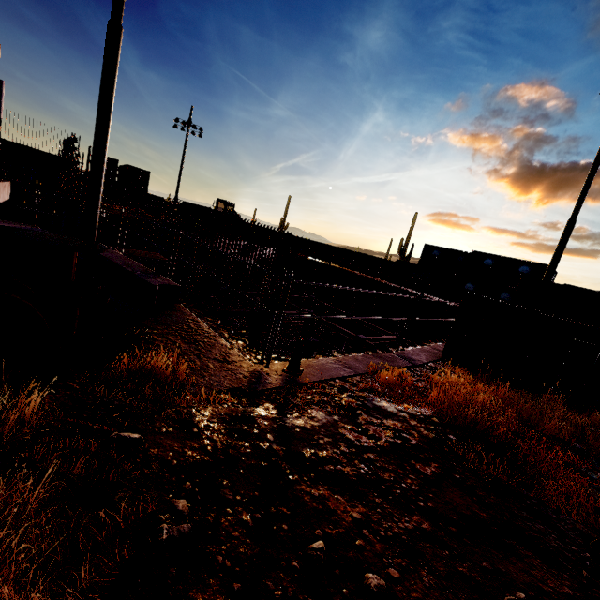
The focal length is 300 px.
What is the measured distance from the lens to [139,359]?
3.50 m

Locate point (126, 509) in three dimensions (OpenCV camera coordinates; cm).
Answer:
(-103, 125, 179)

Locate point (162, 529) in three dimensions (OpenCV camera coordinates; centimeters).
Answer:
(-77, 129, 169)

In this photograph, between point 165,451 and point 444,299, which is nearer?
point 165,451

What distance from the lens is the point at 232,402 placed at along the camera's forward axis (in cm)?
324

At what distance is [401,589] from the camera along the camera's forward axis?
1797 mm

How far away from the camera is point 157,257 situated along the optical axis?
11.3 meters

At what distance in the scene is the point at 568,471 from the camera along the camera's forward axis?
343 cm

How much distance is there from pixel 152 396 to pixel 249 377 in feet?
3.97

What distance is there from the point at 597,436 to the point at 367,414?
4.31m

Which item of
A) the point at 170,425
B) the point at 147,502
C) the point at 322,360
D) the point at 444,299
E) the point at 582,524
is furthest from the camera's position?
the point at 444,299

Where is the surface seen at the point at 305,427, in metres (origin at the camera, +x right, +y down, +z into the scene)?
(0.05, 1.31, 3.09)

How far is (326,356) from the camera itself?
5.42 meters

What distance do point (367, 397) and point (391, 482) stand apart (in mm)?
1500

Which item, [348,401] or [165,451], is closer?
[165,451]

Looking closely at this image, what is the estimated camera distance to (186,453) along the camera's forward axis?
2277 mm

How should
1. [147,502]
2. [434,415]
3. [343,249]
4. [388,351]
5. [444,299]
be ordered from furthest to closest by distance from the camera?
[343,249]
[444,299]
[388,351]
[434,415]
[147,502]

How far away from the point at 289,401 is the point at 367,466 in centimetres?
114

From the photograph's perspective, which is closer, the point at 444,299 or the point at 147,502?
the point at 147,502

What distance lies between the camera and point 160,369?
10.7 feet

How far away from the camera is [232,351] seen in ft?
14.5

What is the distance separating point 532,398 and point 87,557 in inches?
258

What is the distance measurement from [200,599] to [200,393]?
6.06 feet
